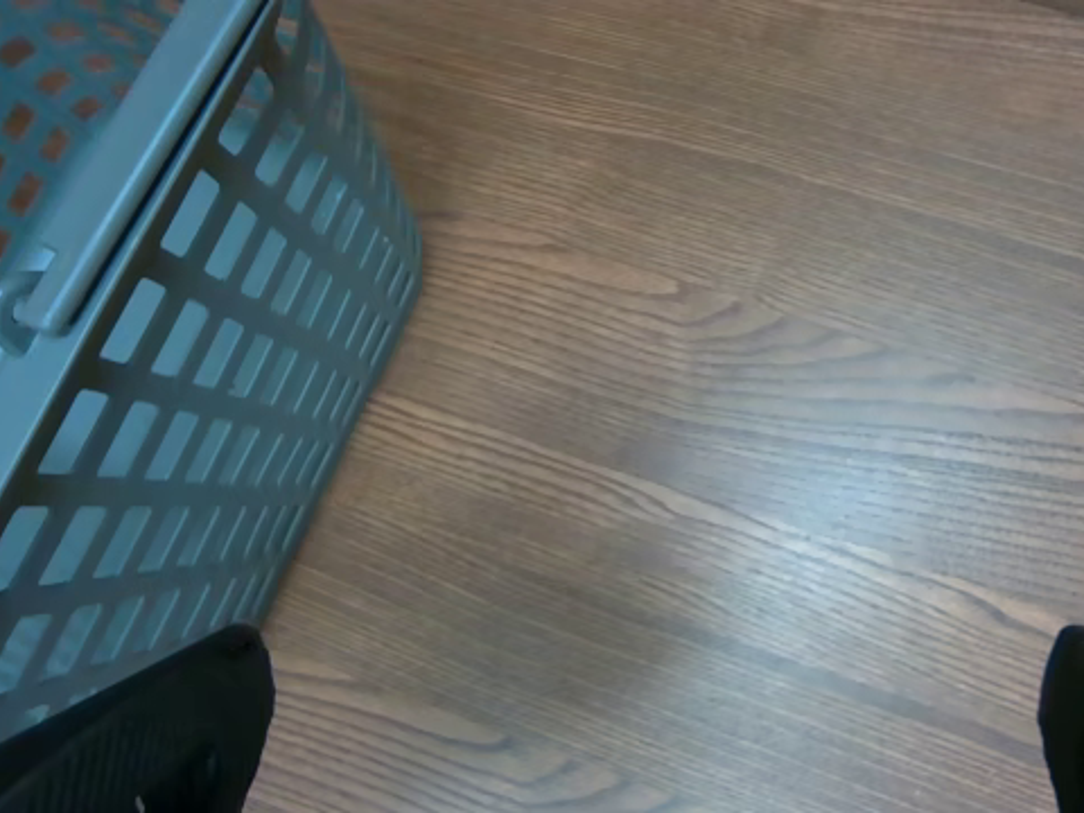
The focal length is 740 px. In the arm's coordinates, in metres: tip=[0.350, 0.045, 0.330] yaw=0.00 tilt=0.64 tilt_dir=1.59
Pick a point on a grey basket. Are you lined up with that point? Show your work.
Grey basket: pixel (134, 116)
Spot straight below the gripper: (645, 571)
Offset right in the image ≈ -0.131 m
Offset up in the image ≈ 0.121 m
Image right, in the arm's axes = (cos(yaw), sin(yaw)) = (cos(0.00), sin(0.00)) = (1.000, 0.000)
Image up, in the arm's axes = (-sin(yaw), cos(yaw)) = (0.000, 1.000)
Move = offset right × image right + offset up × image up = -0.131 × (1.000, 0.000) + 0.121 × (0.000, 1.000) = (-0.131, 0.121) m
Goal = tip + move = (0.350, 0.045) + (-0.131, 0.121) = (0.219, 0.166) m
Distance to move = √((-0.131)² + 0.121²) = 0.178 m
Lined up (within 0.02 m)? 0.178 ≥ 0.02, so no
